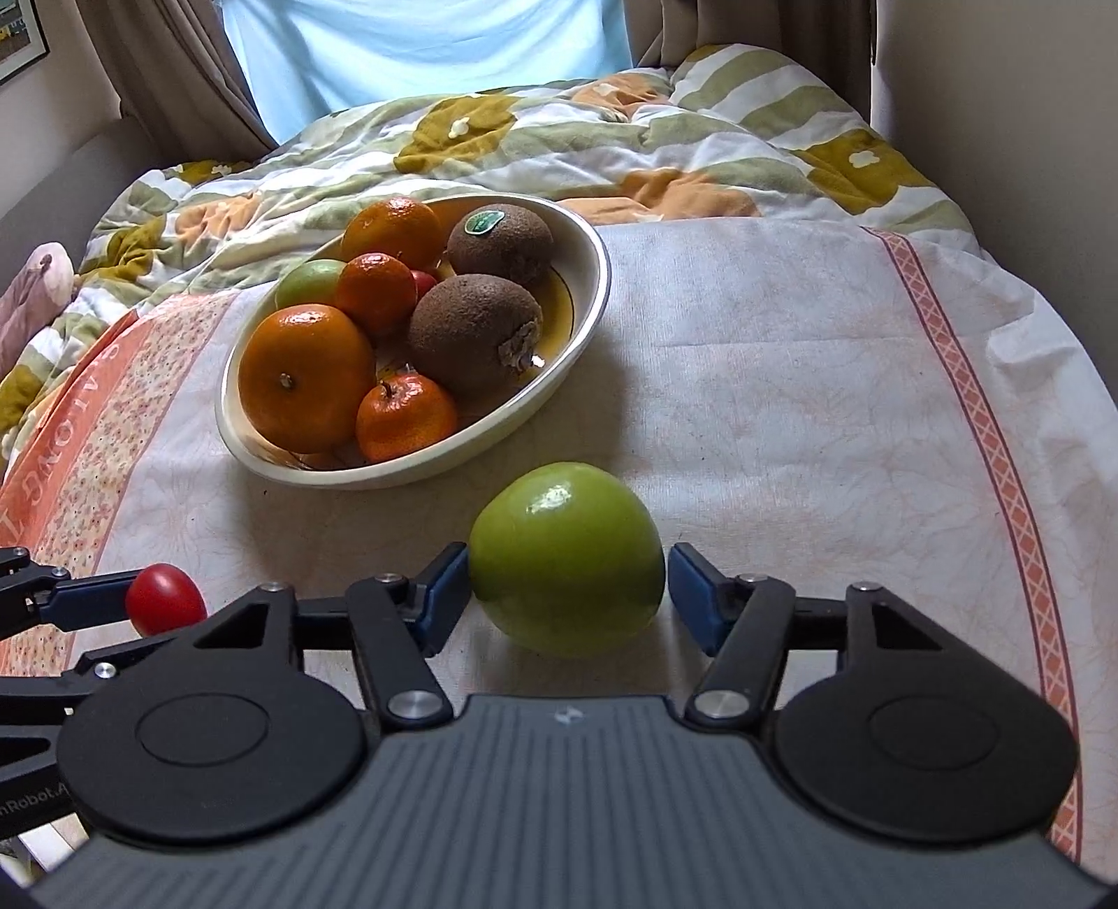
Give me the width of the green apple at (564, 550), please. Tell me briefly.
Around 5cm across.
What's the length of the vector from the small red fruit at (161, 600) to the green apple at (564, 550)? Answer in a sentence.
It's about 13cm.
Which is nearest the camera out of the small red fruit at (161, 600) and the cream bowl at (580, 260)? Tell me briefly.
The small red fruit, I think.
